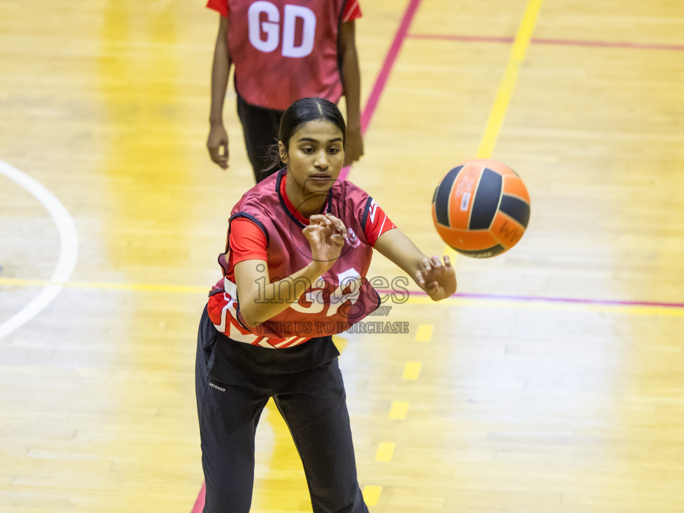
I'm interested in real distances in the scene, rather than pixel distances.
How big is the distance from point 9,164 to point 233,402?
789 cm

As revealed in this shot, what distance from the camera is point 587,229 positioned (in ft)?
40.2

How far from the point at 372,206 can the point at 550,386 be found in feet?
12.2

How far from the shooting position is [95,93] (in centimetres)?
1588

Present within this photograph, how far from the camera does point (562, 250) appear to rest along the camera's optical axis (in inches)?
468

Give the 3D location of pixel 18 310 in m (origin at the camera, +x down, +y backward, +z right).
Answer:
(0.31, -10.85, -1.87)

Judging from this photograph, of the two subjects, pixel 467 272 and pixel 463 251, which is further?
pixel 467 272

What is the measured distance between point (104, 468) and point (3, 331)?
204 cm

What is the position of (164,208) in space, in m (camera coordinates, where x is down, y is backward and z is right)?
(-0.33, -12.82, -1.21)

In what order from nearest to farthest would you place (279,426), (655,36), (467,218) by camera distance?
(467,218) → (279,426) → (655,36)

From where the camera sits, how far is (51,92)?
1585 centimetres

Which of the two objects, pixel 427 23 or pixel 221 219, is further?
pixel 427 23

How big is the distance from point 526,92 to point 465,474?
7.44 m

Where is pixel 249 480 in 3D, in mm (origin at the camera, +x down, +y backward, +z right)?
(773, -6494, -319)

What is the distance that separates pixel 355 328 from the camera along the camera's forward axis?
10.4 metres

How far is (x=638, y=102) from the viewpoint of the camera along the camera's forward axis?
1532cm

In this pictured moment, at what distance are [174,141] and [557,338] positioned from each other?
5018 millimetres

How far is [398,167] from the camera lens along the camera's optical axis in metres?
13.7

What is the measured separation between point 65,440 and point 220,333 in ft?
9.08

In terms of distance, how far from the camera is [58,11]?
18938mm

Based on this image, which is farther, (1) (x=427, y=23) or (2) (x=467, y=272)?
(1) (x=427, y=23)

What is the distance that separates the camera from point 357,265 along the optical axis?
6168mm

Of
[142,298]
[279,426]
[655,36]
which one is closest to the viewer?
[279,426]
